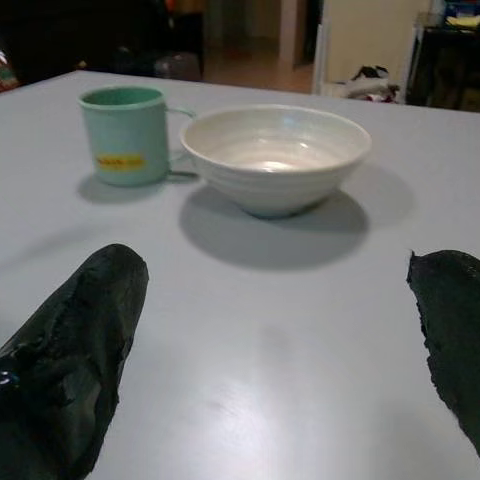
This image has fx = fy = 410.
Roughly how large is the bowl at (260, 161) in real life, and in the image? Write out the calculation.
Real size ≈ 13.3 cm
Endpoints: (192, 161), (362, 161)
Apparent size = 362 - 192 = 170 px
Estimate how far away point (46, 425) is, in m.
0.06
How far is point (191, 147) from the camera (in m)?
0.35
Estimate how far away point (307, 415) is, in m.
0.20
